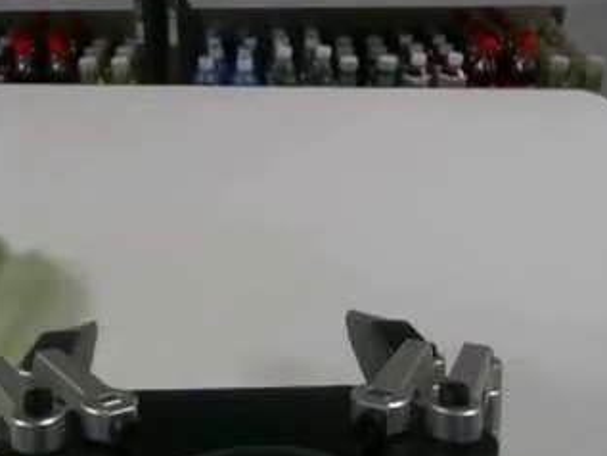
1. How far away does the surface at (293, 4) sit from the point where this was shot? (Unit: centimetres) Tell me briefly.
Looks like 125.6 centimeters.
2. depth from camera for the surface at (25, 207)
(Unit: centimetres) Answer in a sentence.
That's 42.5 centimeters.
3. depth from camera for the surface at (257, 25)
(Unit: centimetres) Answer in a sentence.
It's 147.5 centimeters away.
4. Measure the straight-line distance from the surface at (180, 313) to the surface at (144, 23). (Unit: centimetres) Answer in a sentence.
It comes to 95.0 centimeters.
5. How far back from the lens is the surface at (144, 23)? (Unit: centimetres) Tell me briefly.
Somewhere near 116.7 centimeters.
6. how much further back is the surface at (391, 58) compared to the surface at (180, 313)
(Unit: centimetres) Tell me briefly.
Estimated 99.9 centimeters.
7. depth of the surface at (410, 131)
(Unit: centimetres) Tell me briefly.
Approximately 55.7 centimeters.
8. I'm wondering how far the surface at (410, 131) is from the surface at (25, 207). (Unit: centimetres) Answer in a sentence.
They're about 32.1 centimeters apart.
